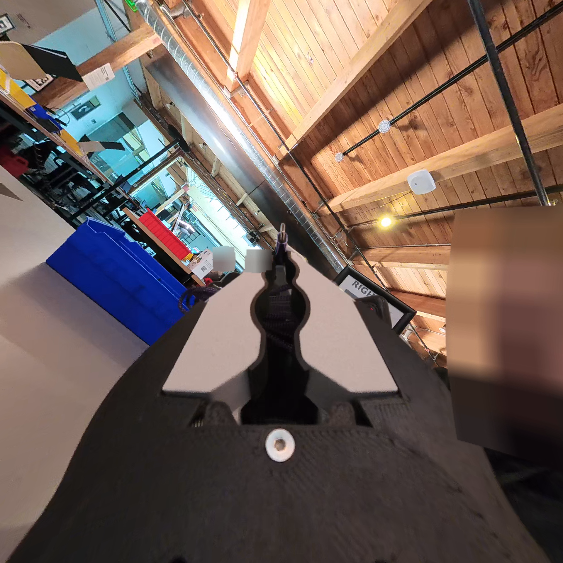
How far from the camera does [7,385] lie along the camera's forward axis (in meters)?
0.20

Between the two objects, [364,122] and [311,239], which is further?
[311,239]

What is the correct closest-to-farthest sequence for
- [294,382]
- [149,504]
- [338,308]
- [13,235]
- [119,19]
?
[149,504], [338,308], [294,382], [13,235], [119,19]

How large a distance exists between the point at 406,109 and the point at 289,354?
3.09 metres

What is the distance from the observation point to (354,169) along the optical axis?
3541 mm

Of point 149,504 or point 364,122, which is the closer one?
point 149,504

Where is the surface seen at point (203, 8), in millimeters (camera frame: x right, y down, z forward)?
(-1113, -3923, 3389)

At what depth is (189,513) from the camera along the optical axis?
4.1cm

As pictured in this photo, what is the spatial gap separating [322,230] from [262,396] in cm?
452.2

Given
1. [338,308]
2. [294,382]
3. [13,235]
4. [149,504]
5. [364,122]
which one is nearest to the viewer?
[149,504]

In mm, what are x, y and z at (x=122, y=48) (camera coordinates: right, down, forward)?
(-2259, -3307, 3349)

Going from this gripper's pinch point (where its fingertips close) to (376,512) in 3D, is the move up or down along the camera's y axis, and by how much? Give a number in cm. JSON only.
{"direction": "down", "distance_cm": 5.5}

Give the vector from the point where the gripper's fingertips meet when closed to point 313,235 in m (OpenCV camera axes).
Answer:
(0.588, -0.839, 4.219)

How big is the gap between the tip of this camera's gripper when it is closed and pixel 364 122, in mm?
3499

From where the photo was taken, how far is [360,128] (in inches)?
117.52

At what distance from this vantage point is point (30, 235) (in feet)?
1.42

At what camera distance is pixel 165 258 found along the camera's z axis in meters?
1.74

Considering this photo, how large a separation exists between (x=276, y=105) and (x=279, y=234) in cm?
457.0

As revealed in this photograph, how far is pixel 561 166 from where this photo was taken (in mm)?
1899

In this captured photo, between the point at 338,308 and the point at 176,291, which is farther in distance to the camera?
the point at 176,291

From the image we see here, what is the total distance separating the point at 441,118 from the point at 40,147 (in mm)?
4363

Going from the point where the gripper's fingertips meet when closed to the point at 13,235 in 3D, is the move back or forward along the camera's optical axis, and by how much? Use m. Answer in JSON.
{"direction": "forward", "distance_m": 0.237}

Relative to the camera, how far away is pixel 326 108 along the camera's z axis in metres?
2.69

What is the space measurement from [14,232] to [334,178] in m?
4.22

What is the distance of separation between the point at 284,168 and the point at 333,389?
4.83m

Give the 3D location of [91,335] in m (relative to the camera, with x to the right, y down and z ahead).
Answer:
(-0.276, 0.078, 0.343)

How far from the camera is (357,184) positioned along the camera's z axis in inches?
147.32
